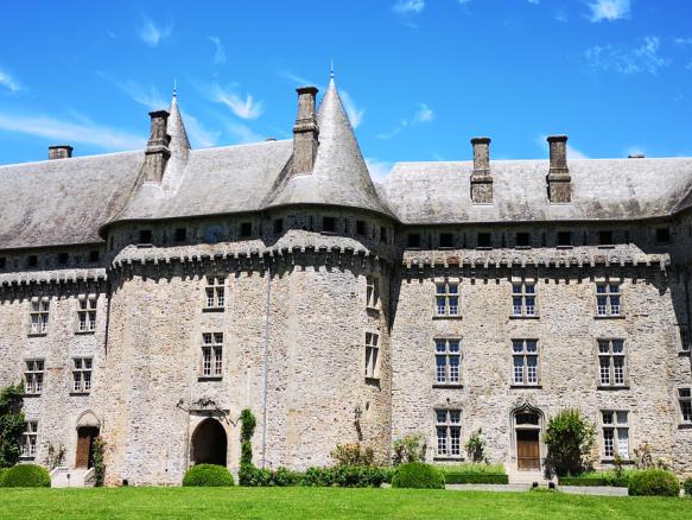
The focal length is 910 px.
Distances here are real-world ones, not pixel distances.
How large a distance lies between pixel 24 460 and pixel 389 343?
1772cm

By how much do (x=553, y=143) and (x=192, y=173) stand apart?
56.1 ft

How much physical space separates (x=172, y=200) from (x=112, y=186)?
5.65 meters

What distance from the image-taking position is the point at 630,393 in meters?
38.8

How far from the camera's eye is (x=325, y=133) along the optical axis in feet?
133

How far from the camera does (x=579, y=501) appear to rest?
2729 cm

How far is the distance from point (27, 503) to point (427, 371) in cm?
1908

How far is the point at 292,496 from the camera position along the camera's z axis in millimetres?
27636

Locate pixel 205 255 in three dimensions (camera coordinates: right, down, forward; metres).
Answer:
(-6.10, -0.18, 39.45)

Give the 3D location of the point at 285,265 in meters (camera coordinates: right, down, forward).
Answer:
(-2.53, 0.22, 37.84)

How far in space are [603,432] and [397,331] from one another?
9800 millimetres

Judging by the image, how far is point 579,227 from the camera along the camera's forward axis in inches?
1602

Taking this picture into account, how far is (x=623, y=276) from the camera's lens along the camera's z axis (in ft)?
131

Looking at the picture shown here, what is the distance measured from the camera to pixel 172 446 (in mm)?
37778

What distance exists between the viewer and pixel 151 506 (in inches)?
974

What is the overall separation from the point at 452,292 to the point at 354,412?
7842 mm

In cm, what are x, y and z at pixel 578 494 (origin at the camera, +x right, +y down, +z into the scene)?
(769, 775, 3006)

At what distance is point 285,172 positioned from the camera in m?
40.4
